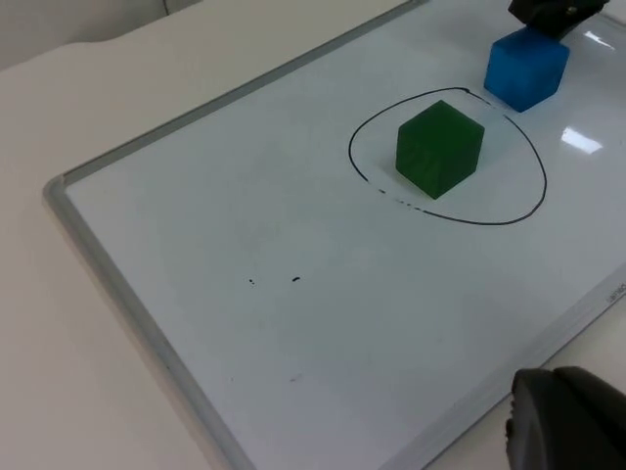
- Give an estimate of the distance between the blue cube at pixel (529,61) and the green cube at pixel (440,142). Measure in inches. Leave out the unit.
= 5.2
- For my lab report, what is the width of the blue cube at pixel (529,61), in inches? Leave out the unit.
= 2.8
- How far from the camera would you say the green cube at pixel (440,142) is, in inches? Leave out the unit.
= 18.6
